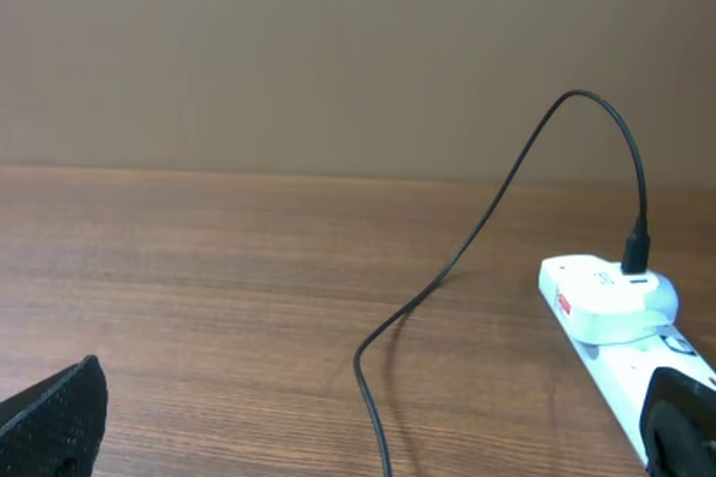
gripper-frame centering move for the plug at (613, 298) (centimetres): 14.3 right / 12.9 down
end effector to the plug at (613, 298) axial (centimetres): 20.7
